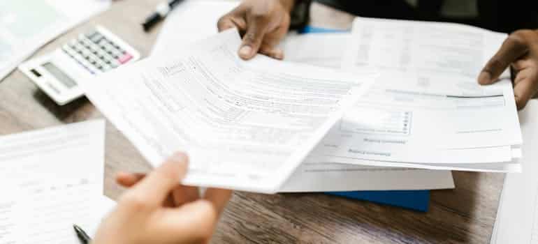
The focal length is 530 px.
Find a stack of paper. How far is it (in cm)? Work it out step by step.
Pixel: (426, 100)
Endpoints: (342, 64), (518, 123)
Size in the image = √((518 − 342)² + (123 − 64)²) = 186 px
Physical size ≈ 19.8 cm
Distance = focal length × physical size ÷ size in the image = 530 × 19.8 ÷ 186 = 56.4 cm
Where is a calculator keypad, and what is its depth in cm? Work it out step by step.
Pixel: (96, 52)
Endpoints: (63, 45), (131, 58)
Size in the image = √((131 − 63)² + (58 − 45)²) = 69 px
Physical size ≈ 8.6 cm
Distance = focal length × physical size ÷ size in the image = 530 × 8.6 ÷ 69 = 66.1 cm
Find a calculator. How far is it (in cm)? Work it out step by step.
Pixel: (77, 63)
Endpoints: (34, 81), (126, 44)
Size in the image = √((126 − 34)² + (81 − 44)²) = 99 px
Physical size ≈ 12.1 cm
Distance = focal length × physical size ÷ size in the image = 530 × 12.1 ÷ 99 = 64.8 cm
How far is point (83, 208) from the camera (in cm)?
54.2
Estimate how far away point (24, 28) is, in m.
0.722
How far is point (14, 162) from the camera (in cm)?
57.9
